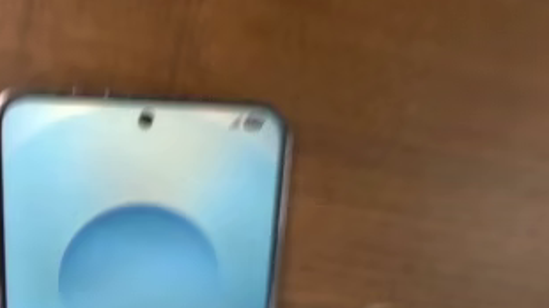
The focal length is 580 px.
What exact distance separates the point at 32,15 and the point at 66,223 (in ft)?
0.165

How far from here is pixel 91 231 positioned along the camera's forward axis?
0.462 ft

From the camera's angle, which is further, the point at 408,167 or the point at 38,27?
the point at 408,167

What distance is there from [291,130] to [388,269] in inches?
1.98

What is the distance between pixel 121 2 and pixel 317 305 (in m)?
0.095

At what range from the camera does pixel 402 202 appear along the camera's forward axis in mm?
163

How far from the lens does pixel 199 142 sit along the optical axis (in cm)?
14.5

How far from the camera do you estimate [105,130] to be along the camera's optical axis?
139 mm

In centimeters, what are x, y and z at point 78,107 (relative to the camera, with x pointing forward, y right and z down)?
(13.6, -4.7, -1.1)

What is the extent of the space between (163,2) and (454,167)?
0.090 meters

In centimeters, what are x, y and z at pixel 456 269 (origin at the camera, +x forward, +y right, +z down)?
(17.2, 5.3, 3.4)

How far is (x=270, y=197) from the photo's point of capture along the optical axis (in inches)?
6.01

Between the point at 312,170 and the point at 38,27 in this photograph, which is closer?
the point at 38,27

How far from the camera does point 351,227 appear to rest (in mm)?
160

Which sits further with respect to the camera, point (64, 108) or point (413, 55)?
point (413, 55)

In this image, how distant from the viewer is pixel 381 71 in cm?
15.6

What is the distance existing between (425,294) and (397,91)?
2.36 inches

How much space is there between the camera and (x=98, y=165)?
139 mm

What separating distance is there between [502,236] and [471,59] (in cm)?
5.3

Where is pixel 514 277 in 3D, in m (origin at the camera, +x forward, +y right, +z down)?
(0.178, 0.072, 0.037)

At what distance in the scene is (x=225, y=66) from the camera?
0.145 meters
